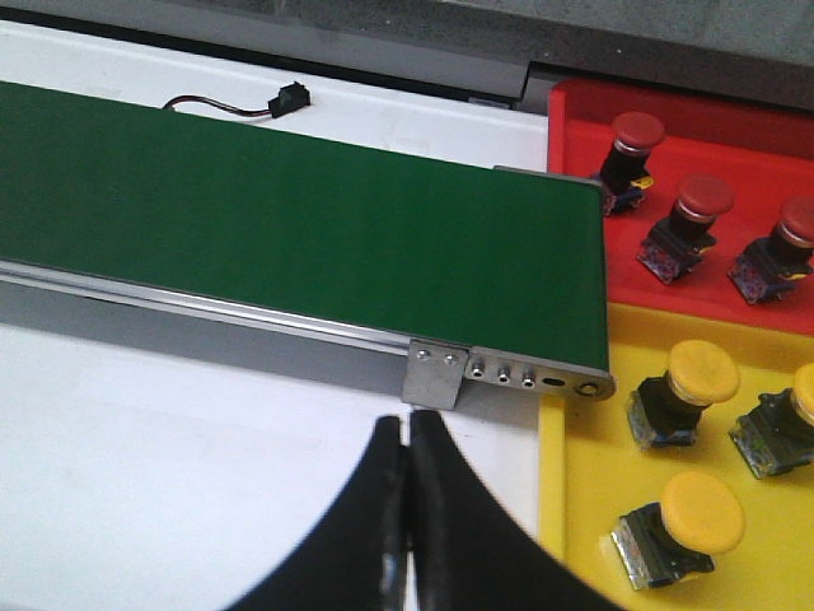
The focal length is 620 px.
the yellow button @ column 702, row 514 offset left or right of the jaws (millimeters; use signs: + is right) ... 132
axial distance tip to the red button @ column 640, row 130 (millimeters) ... 376
the red button @ column 640, row 130 lateral position vs fingertips (millimeters; use signs: + is right) ... 168
the yellow button @ column 702, row 514 offset from fingertips along pointing direction (millimeters) ... 136
